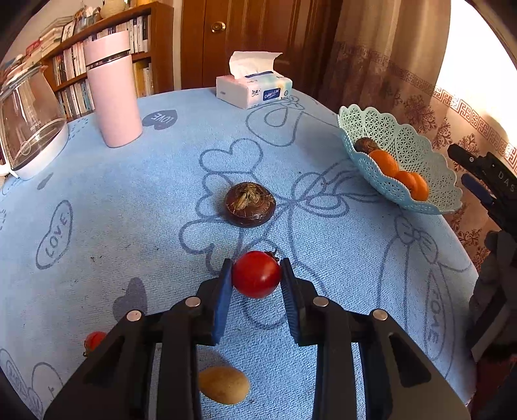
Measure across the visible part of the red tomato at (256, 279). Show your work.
Physical size ≈ 2.9 cm
Endpoints: (256, 250), (256, 299)
Size in the image = 299 - 250 = 49 px
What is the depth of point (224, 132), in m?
0.250
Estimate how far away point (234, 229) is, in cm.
16.0
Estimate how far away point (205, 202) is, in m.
0.175
